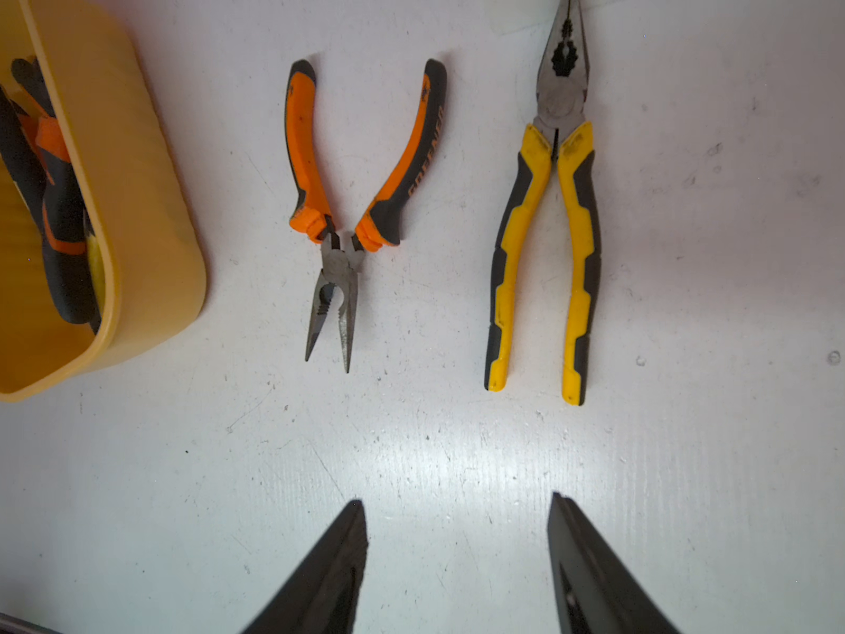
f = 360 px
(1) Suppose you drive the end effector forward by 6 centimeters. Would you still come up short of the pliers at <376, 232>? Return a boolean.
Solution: true
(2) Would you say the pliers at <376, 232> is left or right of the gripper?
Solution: The pliers at <376, 232> are positioned to the gripper's left.
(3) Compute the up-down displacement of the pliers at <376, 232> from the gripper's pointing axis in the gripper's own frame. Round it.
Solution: In the end effector frame, the vertical misalignment between the approach axis and the pliers at <376, 232> is 4 centimeters up.
